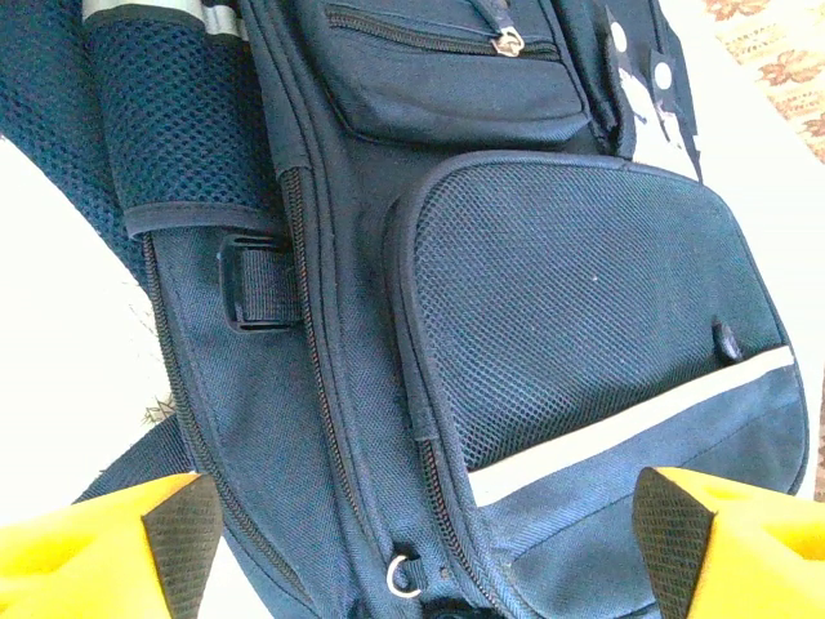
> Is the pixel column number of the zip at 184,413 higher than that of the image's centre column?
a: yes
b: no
b
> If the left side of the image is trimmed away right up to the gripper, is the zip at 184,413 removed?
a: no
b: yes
b
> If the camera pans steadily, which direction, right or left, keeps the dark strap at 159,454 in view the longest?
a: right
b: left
b
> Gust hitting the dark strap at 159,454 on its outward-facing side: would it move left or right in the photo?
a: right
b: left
a
